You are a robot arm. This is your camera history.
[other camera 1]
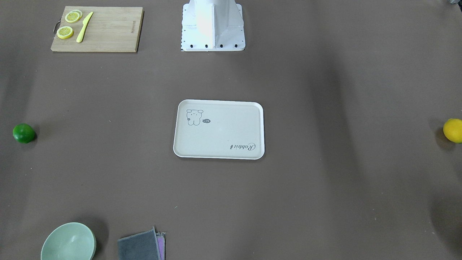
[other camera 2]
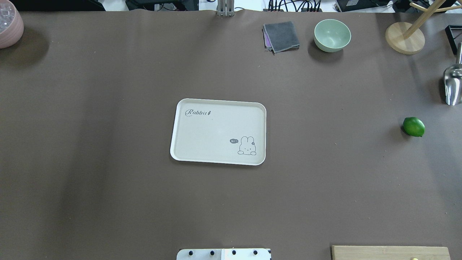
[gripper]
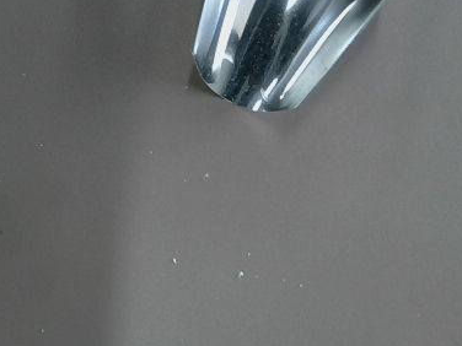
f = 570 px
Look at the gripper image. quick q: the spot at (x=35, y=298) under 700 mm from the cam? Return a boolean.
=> true
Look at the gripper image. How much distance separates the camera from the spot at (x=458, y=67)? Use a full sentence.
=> The spot at (x=458, y=67) lies at roughly 348 mm from the camera.
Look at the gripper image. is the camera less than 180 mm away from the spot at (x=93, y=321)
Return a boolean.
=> false
